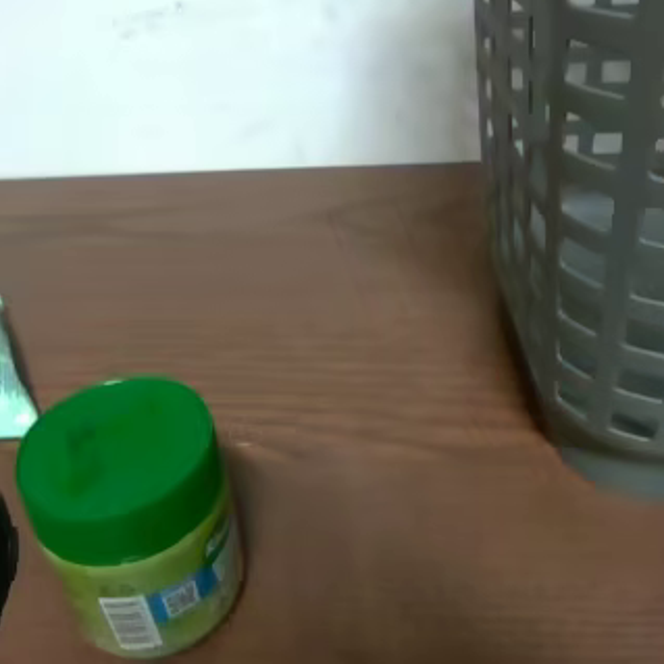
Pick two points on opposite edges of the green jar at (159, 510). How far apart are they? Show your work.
Physical size ≈ 6.1 cm
Edge pixels: (43, 549), (227, 488)
Size in the image = √((227 − 43)² + (549 − 488)²) = 194 px
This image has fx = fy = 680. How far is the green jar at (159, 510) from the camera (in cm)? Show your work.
Depth = focal length × physical size ÷ size in the image = 680 × 6.1 ÷ 194 = 21.4 cm
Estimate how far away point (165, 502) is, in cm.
21.1
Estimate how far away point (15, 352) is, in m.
0.416
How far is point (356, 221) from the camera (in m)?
0.538
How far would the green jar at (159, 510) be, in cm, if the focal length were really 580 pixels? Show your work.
Depth = focal length × physical size ÷ size in the image = 580 × 6.1 ÷ 194 = 18.2 cm
